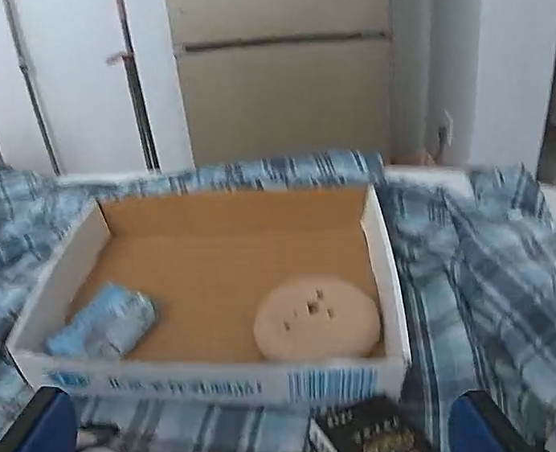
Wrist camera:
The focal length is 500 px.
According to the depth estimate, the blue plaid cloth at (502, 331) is 27 centimetres from the camera.
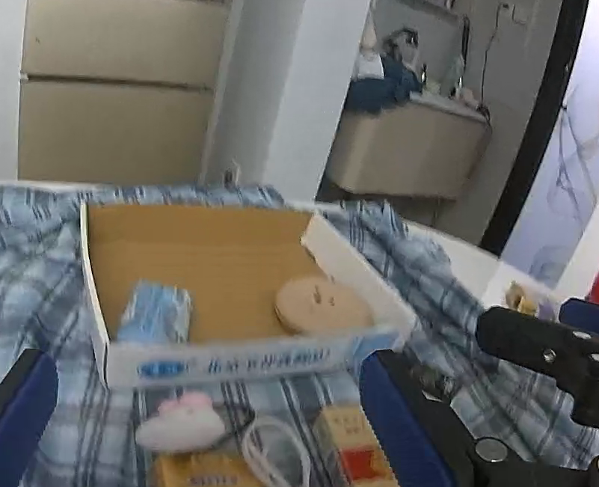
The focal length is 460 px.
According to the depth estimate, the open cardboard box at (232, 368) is 29 centimetres from the camera.
